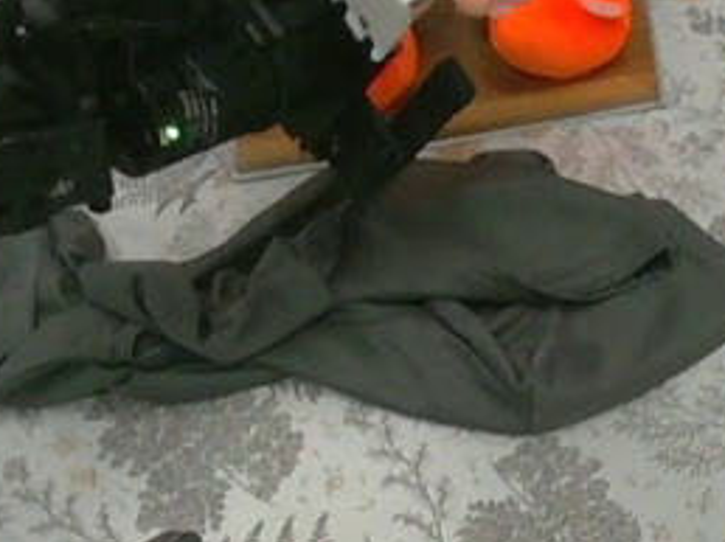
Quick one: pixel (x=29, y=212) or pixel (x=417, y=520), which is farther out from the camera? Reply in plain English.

That would be pixel (x=417, y=520).

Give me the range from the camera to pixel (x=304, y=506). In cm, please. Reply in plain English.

Estimated at 60.9 centimetres.

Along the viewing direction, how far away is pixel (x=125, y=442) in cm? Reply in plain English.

Roughly 67.7 centimetres.

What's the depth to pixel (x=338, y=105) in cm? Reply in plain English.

Somewhere near 53.2 centimetres.

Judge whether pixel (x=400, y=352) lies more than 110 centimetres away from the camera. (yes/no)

no

